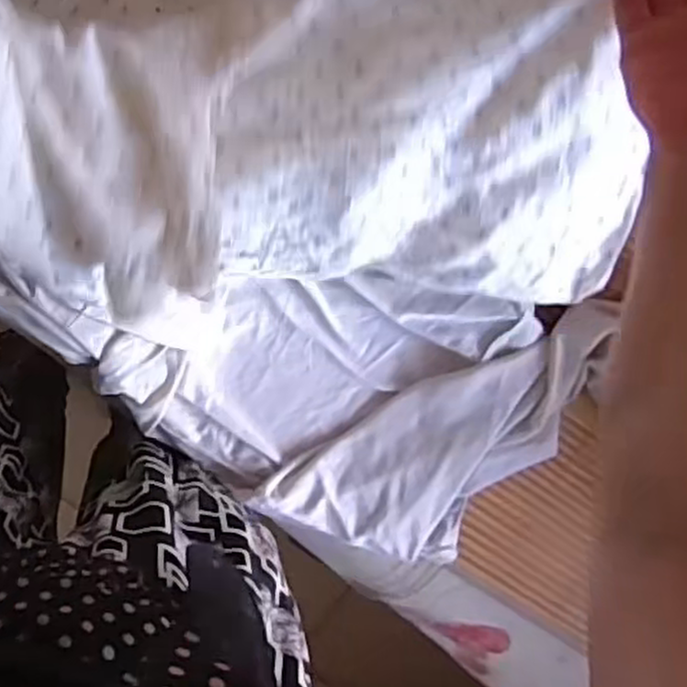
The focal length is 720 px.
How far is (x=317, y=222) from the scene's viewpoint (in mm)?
456

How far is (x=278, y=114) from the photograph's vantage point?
1.319 feet

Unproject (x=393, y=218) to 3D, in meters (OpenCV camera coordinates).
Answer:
(0.028, -0.082, 0.476)

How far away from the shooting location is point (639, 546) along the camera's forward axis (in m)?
0.32

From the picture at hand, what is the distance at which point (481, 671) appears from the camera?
751 millimetres

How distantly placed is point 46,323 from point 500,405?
356 mm

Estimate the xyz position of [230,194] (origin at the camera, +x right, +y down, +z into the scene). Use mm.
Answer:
(-69, -90, 424)

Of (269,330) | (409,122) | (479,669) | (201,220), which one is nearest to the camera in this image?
(201,220)

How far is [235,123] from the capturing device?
40.0 centimetres

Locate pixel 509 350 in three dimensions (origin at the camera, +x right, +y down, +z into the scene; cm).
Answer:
(12.1, 0.1, 61.4)

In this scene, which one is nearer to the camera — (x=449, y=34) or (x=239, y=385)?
(x=449, y=34)

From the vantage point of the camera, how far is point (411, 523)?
2.047ft

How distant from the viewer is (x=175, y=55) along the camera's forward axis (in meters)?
0.36

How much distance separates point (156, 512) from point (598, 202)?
0.36 m

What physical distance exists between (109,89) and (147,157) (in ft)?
0.14

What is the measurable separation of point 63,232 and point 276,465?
0.915 ft

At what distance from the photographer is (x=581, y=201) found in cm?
50.0

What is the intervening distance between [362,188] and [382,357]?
0.20 m

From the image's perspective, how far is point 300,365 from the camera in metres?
0.60

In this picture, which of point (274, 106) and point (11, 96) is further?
point (274, 106)

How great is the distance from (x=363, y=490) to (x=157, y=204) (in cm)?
31.9

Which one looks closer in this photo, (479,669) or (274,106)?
(274,106)

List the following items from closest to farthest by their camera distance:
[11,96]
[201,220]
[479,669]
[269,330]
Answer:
[11,96] → [201,220] → [269,330] → [479,669]
